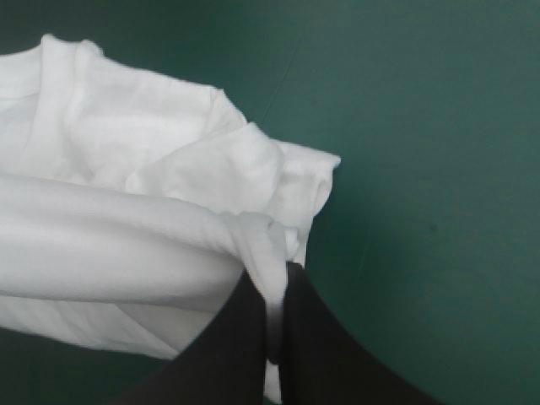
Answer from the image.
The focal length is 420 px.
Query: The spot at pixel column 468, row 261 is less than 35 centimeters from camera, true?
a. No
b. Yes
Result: b.
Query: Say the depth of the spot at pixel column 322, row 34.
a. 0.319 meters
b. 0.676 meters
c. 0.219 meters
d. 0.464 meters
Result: c.
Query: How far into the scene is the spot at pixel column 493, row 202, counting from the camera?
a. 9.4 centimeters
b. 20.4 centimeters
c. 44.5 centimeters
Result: b.
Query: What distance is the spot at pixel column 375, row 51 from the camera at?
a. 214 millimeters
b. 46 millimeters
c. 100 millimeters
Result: a.
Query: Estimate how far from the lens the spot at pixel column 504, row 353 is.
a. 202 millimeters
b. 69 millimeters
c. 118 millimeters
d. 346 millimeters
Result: a.
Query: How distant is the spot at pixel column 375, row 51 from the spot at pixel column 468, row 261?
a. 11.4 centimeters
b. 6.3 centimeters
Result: a.
